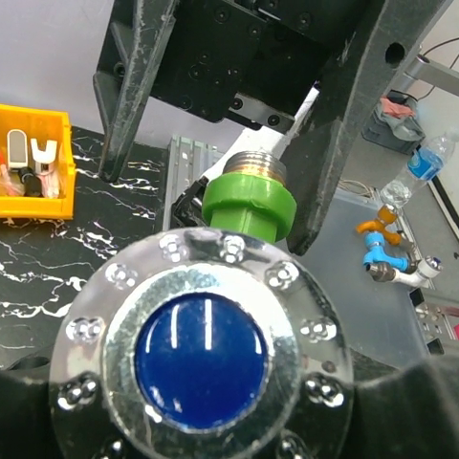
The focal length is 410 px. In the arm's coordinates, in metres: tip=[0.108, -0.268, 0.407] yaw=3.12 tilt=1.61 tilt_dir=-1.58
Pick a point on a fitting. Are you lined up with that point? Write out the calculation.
Fitting: at (249, 203)
Where the gripper would land if lowered straight down: (203, 282)
Offset right in the picture: about -0.004 m
Offset up in the picture: about -0.006 m, ignoring height (the point only appears above the landing spot because of the viewpoint)
Picture right, in the arm's axes = (cos(yaw), sin(yaw)) = (cos(3.12), sin(3.12)) = (-1.000, 0.022)
Picture up, in the arm's axes = (-sin(yaw), cos(yaw)) = (-0.022, -1.000)
Move = offset right * picture right + offset up * picture up = -0.004 * (-1.000, 0.022) + (-0.006) * (-0.022, -1.000) = (0.004, 0.006) m
Target = tip + move = (0.108, -0.268) + (0.004, 0.006) = (0.112, -0.262) m
Length of the move = sqrt(0.004^2 + 0.006^2) = 0.007 m
Lined up (within 0.02 m)? 0.007 < 0.02, so yes
